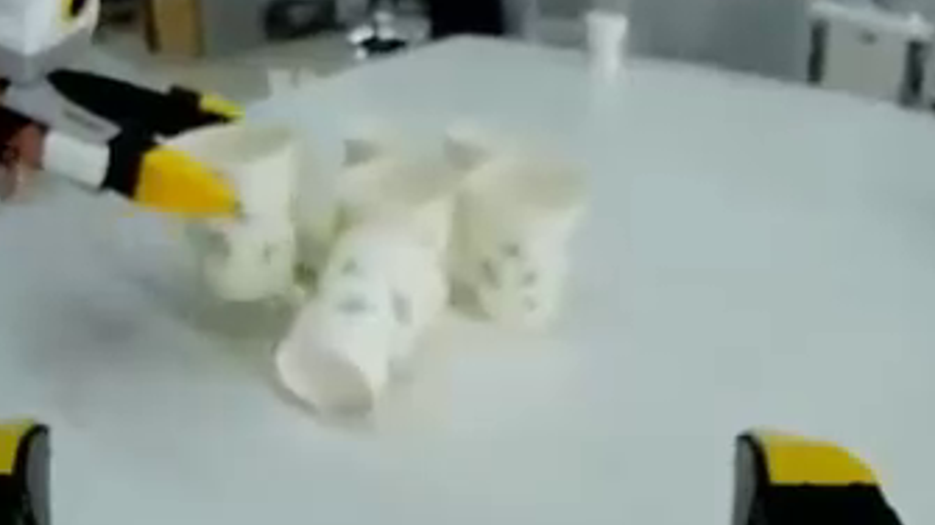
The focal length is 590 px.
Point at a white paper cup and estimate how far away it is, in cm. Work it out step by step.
Pixel: (520, 208)
Edge pixels: (459, 228), (571, 253)
Apparent size = √((571 − 459)² + (253 − 228)²) = 115 px
Actual size ≈ 6.6 cm
Distance = focal length × actual size ÷ apparent size = 590 × 6.6 ÷ 115 = 33.9 cm
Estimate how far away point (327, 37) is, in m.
5.29
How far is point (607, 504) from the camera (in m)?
0.22
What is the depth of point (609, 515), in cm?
21.1
